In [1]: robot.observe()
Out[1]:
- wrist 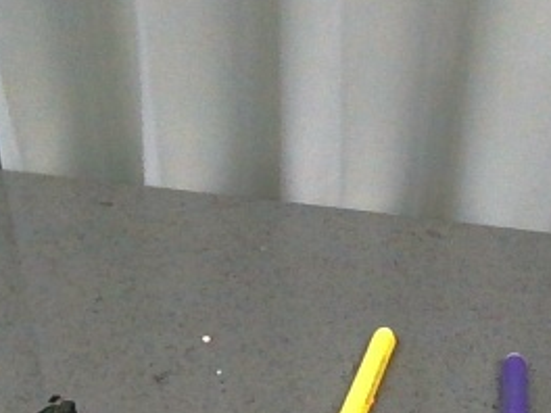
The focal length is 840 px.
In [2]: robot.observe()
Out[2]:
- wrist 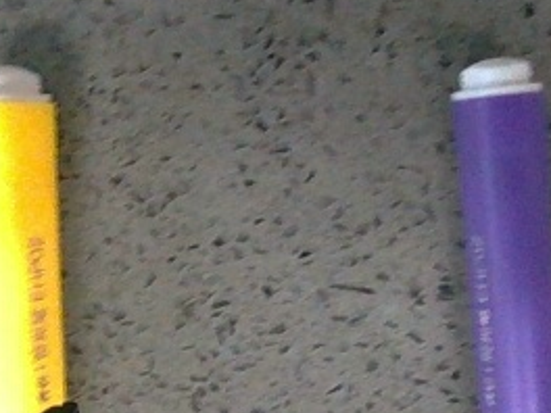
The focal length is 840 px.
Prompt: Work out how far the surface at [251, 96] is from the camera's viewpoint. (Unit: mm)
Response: About 151 millimetres.

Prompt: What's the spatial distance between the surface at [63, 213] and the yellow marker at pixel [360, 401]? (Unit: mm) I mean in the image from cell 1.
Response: About 336 millimetres.

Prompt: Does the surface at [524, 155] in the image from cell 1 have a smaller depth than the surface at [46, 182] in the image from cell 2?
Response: No.

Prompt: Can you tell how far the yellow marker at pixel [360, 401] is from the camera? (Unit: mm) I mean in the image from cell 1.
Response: About 483 millimetres.

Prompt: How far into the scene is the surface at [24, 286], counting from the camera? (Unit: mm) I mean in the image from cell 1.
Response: About 609 millimetres.

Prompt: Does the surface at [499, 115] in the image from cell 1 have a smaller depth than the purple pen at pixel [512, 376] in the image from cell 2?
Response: No.

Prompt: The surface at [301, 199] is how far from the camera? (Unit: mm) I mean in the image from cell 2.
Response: About 152 millimetres.

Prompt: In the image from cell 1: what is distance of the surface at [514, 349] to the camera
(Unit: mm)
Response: About 542 millimetres.

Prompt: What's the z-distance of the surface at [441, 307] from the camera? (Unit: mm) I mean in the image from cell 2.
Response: About 150 millimetres.

